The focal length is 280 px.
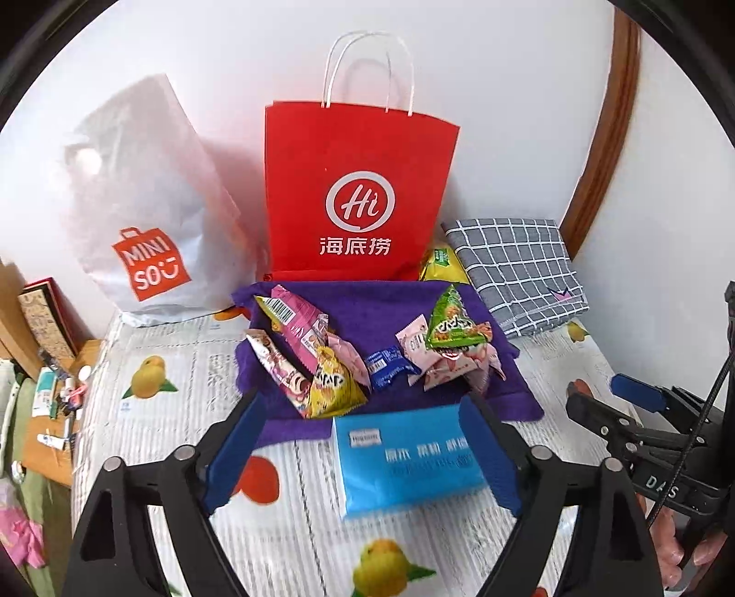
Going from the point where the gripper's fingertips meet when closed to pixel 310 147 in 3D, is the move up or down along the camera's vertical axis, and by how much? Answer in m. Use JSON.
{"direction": "up", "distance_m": 0.218}

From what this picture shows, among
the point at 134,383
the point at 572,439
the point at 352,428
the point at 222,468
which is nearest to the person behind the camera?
the point at 222,468

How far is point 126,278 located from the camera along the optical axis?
0.27 meters

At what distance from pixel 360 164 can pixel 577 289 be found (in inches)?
21.30

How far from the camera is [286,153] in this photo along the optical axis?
0.841 ft

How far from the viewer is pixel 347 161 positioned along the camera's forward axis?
28.0 cm

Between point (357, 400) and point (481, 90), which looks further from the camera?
point (481, 90)

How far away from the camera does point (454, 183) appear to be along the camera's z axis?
1.494 ft

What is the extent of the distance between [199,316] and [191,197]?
0.19 m

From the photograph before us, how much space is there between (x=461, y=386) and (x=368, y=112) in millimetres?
341

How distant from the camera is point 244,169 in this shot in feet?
1.17

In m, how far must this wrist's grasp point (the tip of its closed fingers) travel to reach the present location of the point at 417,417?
0.14

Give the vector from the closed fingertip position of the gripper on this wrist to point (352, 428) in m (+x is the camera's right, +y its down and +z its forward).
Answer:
(-0.008, 0.059, 0.099)

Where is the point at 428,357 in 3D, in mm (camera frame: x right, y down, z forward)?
(76, 44, 320)

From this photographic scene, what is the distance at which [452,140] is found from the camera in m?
0.28

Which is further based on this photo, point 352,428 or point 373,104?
point 373,104

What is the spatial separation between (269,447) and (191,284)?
0.21 m

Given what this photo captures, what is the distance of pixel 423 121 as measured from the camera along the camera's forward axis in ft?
0.85

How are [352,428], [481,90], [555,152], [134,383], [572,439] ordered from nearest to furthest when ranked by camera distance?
1. [352,428]
2. [134,383]
3. [572,439]
4. [481,90]
5. [555,152]

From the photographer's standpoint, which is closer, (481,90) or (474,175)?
(481,90)

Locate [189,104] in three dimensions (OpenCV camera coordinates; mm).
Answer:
(-245, -303, 255)

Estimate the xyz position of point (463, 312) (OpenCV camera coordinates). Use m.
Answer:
(0.124, -0.009, 0.331)

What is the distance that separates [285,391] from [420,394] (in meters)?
0.16

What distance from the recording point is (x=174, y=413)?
0.851 feet

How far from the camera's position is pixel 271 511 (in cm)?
21.2

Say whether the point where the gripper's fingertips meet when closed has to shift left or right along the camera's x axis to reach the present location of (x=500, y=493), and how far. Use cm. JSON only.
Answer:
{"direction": "right", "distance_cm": 4.3}

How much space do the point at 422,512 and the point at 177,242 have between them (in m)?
0.39
